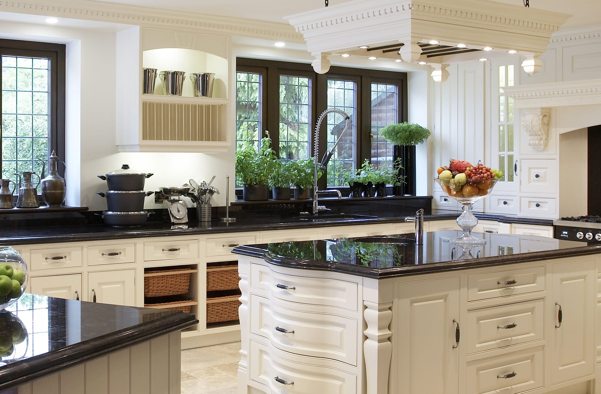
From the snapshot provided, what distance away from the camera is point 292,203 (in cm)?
666

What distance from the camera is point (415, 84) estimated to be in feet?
25.7

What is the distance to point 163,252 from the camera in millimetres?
5179

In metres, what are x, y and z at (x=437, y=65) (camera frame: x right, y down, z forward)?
(0.83, -0.81, 4.59)

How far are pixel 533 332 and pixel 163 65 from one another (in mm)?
3408

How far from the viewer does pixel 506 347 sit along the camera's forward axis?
3.90m

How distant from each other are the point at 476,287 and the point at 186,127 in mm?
2843

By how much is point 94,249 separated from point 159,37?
5.77 feet

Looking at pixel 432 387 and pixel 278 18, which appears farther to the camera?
pixel 278 18

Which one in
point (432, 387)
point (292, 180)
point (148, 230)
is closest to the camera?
point (432, 387)

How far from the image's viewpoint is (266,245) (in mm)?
4025

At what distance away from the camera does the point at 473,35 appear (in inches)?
158

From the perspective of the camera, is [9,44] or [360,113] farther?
[360,113]

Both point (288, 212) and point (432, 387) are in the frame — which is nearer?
point (432, 387)

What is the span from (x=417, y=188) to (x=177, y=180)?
114 inches

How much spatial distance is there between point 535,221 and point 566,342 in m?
2.40

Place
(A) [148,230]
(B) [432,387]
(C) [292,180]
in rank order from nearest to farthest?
(B) [432,387] → (A) [148,230] → (C) [292,180]

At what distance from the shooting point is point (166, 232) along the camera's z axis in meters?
5.15

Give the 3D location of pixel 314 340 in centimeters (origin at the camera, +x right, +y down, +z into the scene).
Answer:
(6, 70, 357)

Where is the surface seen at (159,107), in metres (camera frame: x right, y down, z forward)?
(-1.10, -0.69, 5.55)

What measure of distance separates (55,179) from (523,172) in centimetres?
413

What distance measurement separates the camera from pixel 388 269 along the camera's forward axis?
10.9ft

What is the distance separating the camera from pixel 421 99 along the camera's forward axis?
7.77m
